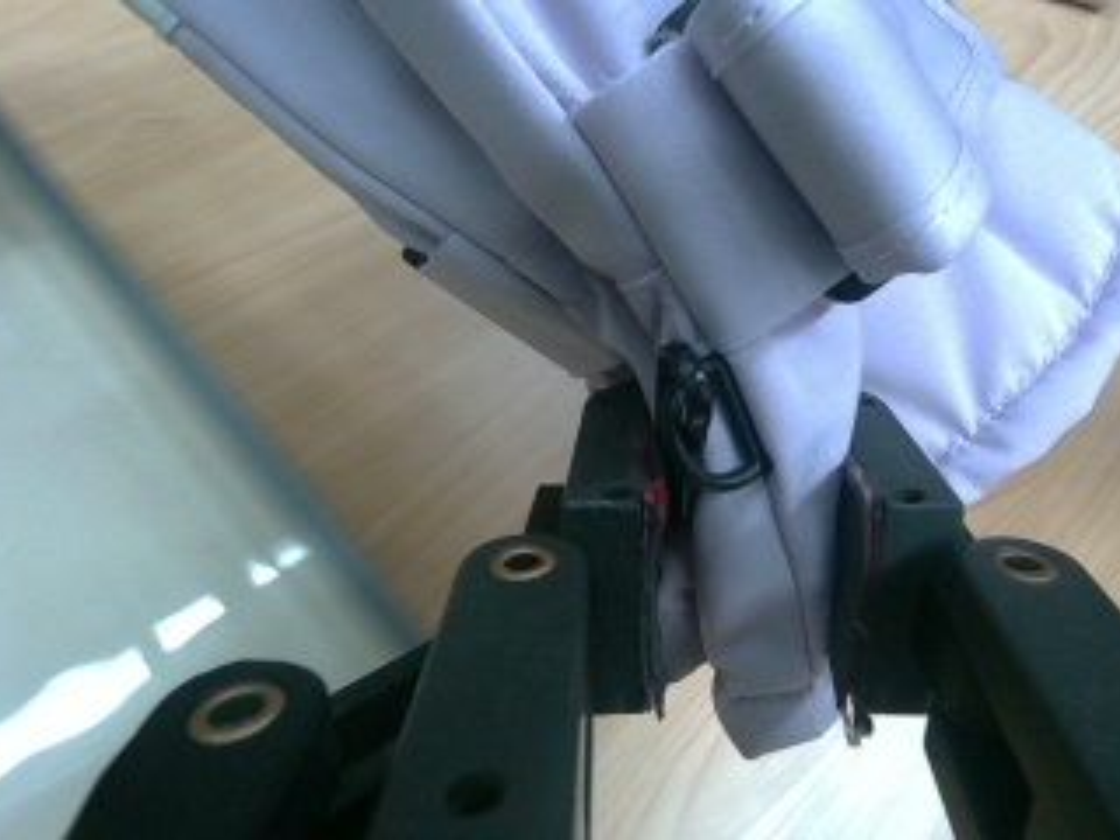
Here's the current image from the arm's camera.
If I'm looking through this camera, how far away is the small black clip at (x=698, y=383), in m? About 0.083m from the camera.
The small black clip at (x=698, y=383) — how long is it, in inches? I'd put the small black clip at (x=698, y=383) at 0.6in.
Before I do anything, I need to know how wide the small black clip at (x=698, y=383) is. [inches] 0.4in, roughly.
